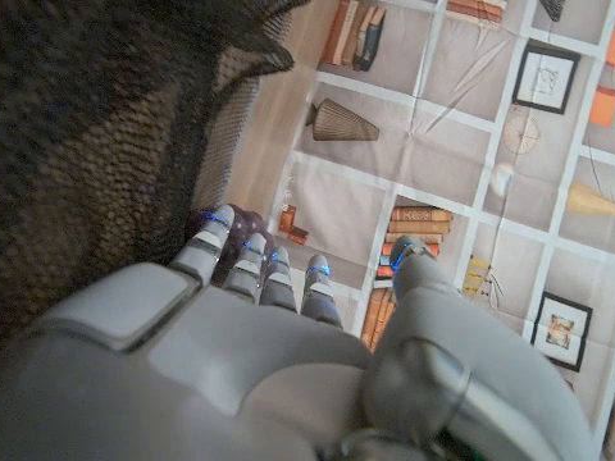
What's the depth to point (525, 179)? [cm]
53.1 cm.
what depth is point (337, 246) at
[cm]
52.1 cm.
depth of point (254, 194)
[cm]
37.4 cm.
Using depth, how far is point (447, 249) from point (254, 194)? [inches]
14.4 in.
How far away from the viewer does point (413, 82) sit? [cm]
54.0 cm.
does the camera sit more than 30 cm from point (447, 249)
Yes.
